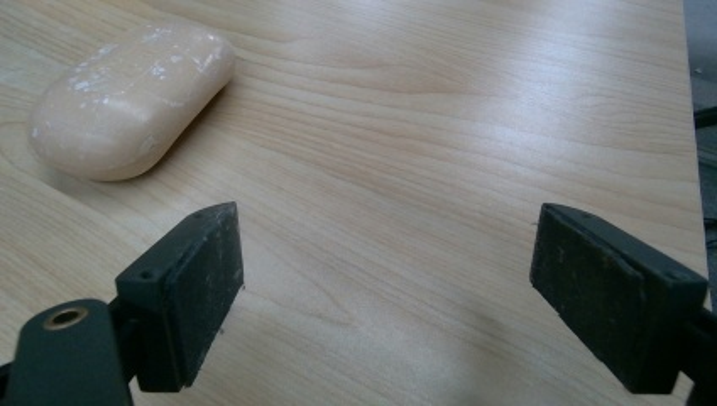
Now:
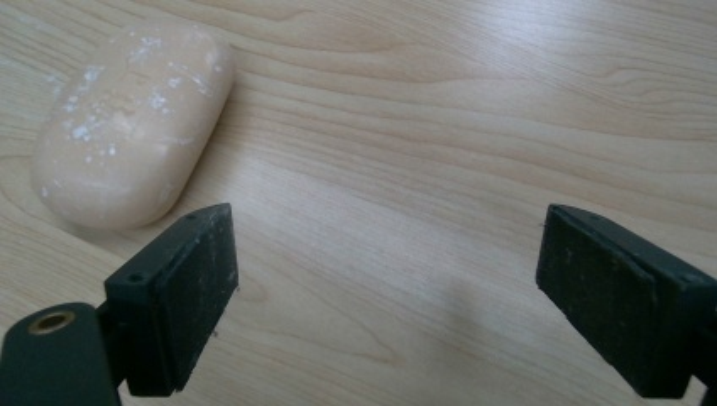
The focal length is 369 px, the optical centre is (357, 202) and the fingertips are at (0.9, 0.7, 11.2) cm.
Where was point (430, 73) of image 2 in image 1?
[412, 87]
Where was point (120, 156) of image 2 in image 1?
[112, 105]
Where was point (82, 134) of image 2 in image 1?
[82, 87]
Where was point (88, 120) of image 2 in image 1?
[92, 78]
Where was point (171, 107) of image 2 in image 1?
[168, 76]
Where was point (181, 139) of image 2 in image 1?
[172, 102]
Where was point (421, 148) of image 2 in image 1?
[399, 141]
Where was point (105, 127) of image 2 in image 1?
[105, 84]
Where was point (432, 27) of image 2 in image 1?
[416, 55]
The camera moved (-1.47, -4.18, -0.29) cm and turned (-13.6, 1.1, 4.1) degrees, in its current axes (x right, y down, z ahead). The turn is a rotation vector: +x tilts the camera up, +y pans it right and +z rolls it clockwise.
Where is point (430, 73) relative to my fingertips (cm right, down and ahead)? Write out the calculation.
Match in image 1: (412, 87)
Lens distortion: small
With the camera's turn undone = (412, 87) rotated by (13.6, -1.1, -4.1) degrees = (398, -22)
Disparity in y = -22 - 73 = -95 px
Pixels from centre = -22 - 202 = -224 px
Depth = (focal length * move down - pixels from centre * move ahead) / disparity = (369 * (-4.18) - (-224) * (-0.29)) / (-95) = (-1542.42 - 64.96) / (-95) = -1607.38 / (-95) = 16.9 cm
Right of the camera = (x - centre x) * depth / focal length = (430 - 357) * 16.9 / 369 = 3.3 cm
Down from the camera = (y - centre y) * depth / focal length = (73 - 202) * 16.9 / 369 = -5.9 cm
From the fingertips = (right, down, depth) - fingertips = (3.3, -5.9, 16.9) - (0.9, 0.7, 11.2) = (2.4, -6.6, 5.7) cm
Between the fingers? no
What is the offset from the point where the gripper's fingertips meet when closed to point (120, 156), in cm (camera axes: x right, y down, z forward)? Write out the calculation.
Match in image 1: (112, 105)
Lens distortion: small
With the camera's turn undone = (112, 105) rotated by (13.6, -1.1, -4.1) degrees = (68, 22)
Disparity in y = 22 - 156 = -134 px
Pixels from centre = 22 - 202 = -180 px
Depth = (focal length * move down - pixels from centre * move ahead) / disparity = (369 * (-4.18) - (-180) * (-0.29)) / (-134) = (-1542.42 - 52.2) / (-134) = -1594.62 / (-134) = 11.9 cm
Right of the camera = (x - centre x) * depth / focal length = (120 - 357) * 11.9 / 369 = -7.6 cm
Down from the camera = (y - centre y) * depth / focal length = (156 - 202) * 11.9 / 369 = -1.5 cm
From the fingertips = (right, down, depth) - fingertips = (-7.6, -1.5, 11.9) - (0.9, 0.7, 11.2) = (-8.5, -2.2, 0.7) cm
Between the fingers? no
